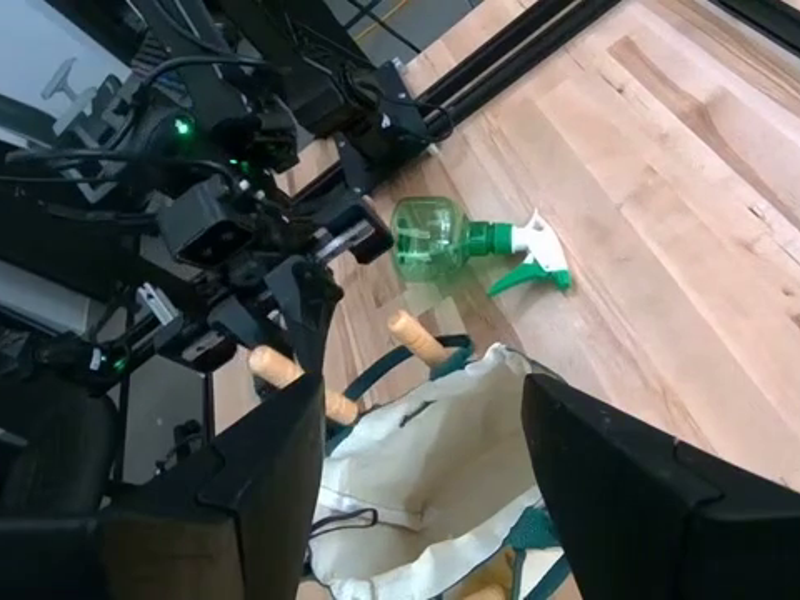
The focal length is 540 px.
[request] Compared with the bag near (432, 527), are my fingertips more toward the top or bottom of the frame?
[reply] The fingertips are nearer the top of the frame than the bag near (432, 527).
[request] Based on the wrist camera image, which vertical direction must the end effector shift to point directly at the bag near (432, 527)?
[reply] Camera frame says down.
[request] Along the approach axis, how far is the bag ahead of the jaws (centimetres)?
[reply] 26.4 cm forward.
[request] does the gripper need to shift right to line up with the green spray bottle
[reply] Yes.
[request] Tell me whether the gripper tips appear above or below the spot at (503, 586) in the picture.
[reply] The gripper tips appear above the spot at (503, 586) in the picture.
